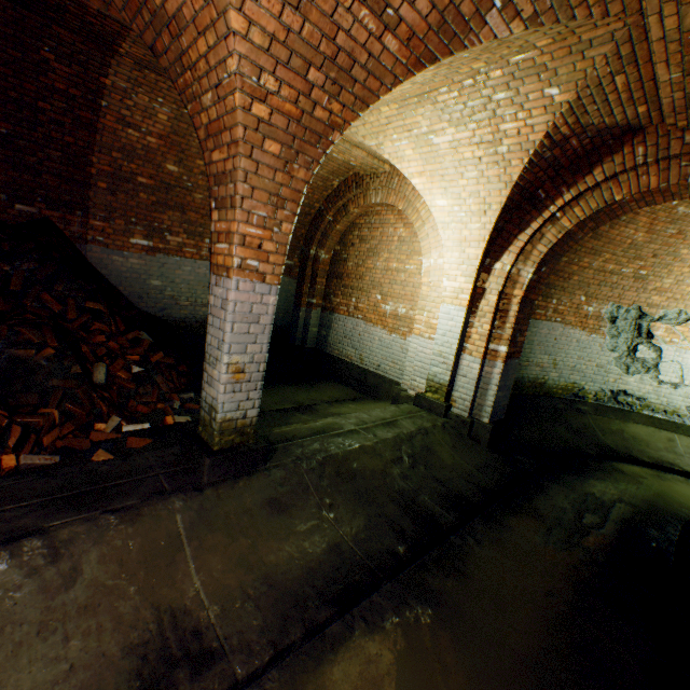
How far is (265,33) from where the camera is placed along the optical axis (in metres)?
2.21

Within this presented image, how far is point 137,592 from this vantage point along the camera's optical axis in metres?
2.24

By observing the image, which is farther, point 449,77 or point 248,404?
point 449,77

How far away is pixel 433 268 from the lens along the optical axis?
618cm

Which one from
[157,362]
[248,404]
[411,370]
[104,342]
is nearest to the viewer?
[248,404]

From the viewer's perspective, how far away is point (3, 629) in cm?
187

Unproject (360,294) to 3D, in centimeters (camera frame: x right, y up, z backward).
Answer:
(37, 118, -812)

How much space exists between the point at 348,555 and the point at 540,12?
4.61m

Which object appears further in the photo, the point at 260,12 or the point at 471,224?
the point at 471,224

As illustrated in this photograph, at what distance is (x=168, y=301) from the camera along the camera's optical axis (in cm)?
725

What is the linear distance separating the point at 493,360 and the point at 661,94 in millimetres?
3565

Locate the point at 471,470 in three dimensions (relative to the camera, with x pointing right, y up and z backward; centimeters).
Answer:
(178, -176, -484)

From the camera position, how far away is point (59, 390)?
4.08 meters

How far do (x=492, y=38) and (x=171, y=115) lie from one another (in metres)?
5.03

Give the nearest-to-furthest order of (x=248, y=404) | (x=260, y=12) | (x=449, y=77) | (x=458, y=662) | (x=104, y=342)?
1. (x=260, y=12)
2. (x=458, y=662)
3. (x=248, y=404)
4. (x=449, y=77)
5. (x=104, y=342)

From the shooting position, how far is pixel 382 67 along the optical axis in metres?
2.69

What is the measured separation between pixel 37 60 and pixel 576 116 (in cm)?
670

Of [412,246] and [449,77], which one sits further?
[412,246]

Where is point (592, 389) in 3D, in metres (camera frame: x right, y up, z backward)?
(5.69, -1.03, -7.93)

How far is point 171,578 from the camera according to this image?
2.38 m

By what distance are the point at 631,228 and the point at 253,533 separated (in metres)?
7.97

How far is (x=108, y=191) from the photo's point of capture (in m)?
6.03

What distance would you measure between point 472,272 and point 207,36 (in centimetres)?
442
